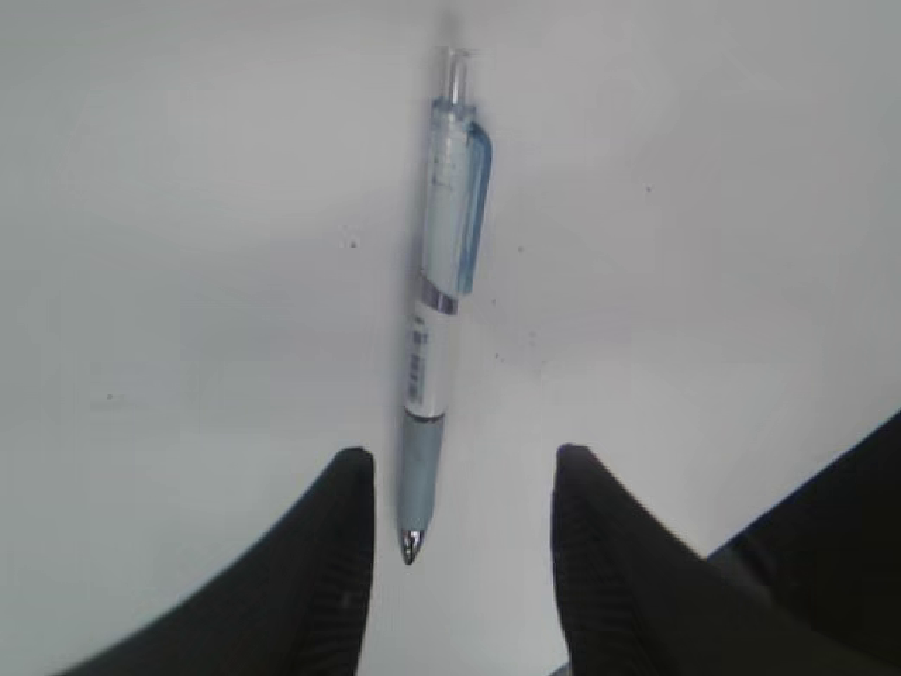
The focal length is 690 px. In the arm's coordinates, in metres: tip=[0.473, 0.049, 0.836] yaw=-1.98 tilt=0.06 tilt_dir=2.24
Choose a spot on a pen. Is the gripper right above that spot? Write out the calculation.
Pen: at (438, 296)
Spot straight below the gripper: (469, 316)
Error right in the picture: about -0.008 m
Error up in the picture: about 0.009 m
Picture right, in the arm's axes = (cos(yaw), sin(yaw)) = (cos(-1.98), sin(-1.98)) = (-0.398, -0.917)
Picture up, in the arm's axes = (-sin(yaw), cos(yaw)) = (0.917, -0.398)
Move = error right * picture right + error up * picture up = -0.008 * (-0.398, -0.917) + 0.009 * (0.917, -0.398) = (0.011, 0.004) m
Target = tip + move = (0.473, 0.049) + (0.011, 0.004) = (0.484, 0.053) m
Length of the move = sqrt(0.011^2 + 0.004^2) = 0.012 m
Lined up (within 0.02 m)? 0.012 < 0.02, so yes
